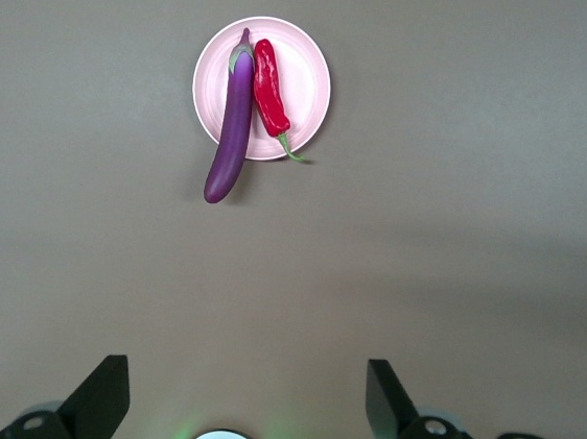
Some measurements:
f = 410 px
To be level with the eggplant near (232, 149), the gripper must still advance 40.3 cm.
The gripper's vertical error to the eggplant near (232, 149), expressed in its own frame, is 13.7 cm up.
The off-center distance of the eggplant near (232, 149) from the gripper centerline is 4.7 cm left.
